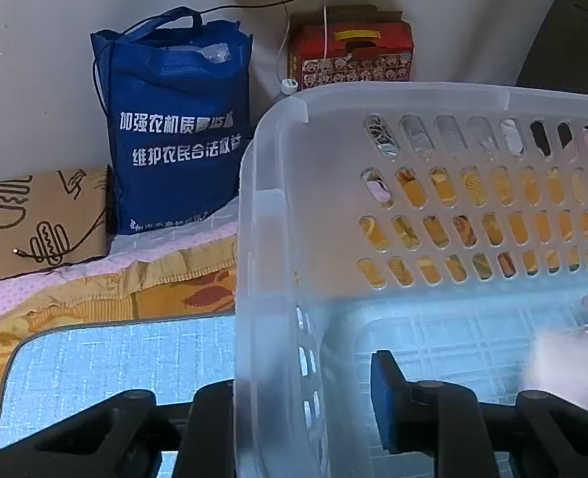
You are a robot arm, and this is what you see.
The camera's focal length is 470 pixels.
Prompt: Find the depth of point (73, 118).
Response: 768 millimetres

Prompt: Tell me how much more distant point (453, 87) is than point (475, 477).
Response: 127 millimetres

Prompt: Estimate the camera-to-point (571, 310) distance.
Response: 237 millimetres

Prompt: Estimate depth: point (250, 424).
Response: 90 millimetres

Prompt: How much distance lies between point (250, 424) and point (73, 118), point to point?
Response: 823 millimetres

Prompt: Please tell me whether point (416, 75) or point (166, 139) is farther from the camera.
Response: Point (416, 75)

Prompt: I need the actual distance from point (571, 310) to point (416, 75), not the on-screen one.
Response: 899 millimetres

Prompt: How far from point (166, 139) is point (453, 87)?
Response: 596 millimetres

